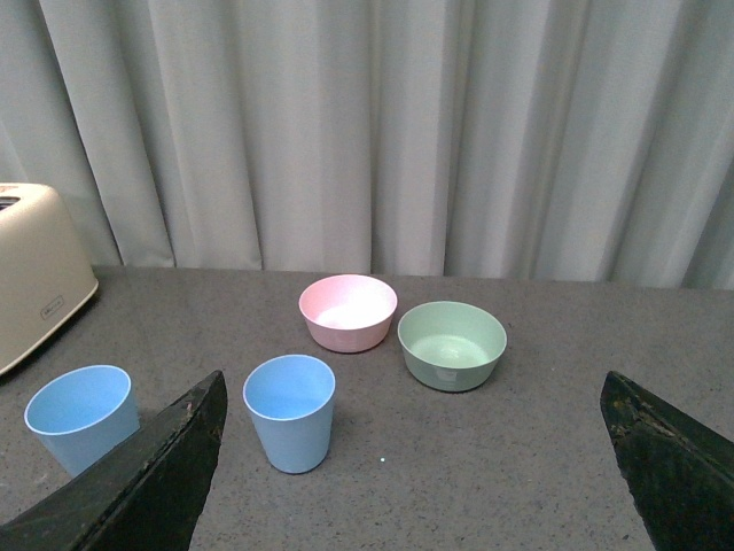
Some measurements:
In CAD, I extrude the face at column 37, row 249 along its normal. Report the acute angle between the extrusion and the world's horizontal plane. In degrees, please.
0°

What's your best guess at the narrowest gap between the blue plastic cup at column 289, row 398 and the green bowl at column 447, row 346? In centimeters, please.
10.2 cm

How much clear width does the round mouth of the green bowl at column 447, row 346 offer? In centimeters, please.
11.4 cm

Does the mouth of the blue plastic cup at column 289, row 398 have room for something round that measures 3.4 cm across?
yes

